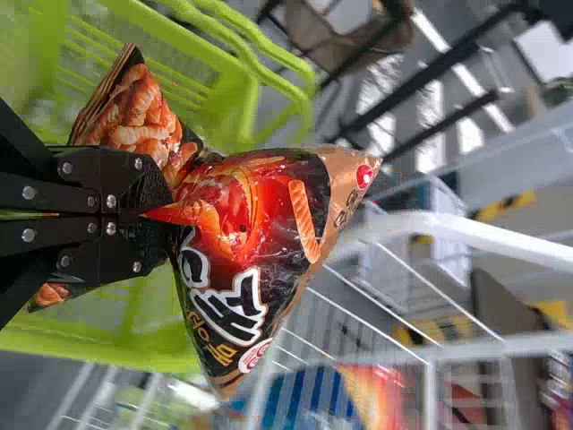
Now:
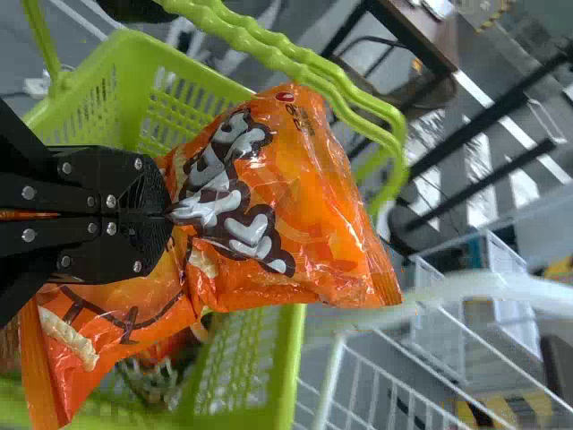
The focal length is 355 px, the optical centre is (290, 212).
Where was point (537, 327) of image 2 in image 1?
[470, 263]
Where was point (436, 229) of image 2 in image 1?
[387, 174]
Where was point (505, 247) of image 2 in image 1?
[447, 191]
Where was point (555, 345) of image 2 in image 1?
[480, 277]
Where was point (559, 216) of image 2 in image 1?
[496, 163]
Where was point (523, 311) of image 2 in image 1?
[459, 249]
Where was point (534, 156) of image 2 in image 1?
[480, 105]
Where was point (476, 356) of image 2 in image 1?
[416, 289]
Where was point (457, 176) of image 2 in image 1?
[409, 122]
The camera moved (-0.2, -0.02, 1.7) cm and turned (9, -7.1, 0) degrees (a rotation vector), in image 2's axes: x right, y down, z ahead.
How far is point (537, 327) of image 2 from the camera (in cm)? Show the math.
Match in image 1: (470, 263)
Lens distortion: small
Corrected for the turn = (470, 263) rotated by (-9, 7.1, 0) degrees = (538, 328)
Disparity in x = 538 - 537 = 1 px, too small to triangulate
Depth by eye ~ 148.4 cm
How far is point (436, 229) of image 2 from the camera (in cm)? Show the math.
Match in image 1: (387, 174)
Lens distortion: small
Corrected for the turn = (387, 174) rotated by (-9, 7.1, 0) degrees = (436, 230)
Disparity in y = 230 - 229 = 1 px, too small to triangulate
Depth by eye ~ 233.4 cm
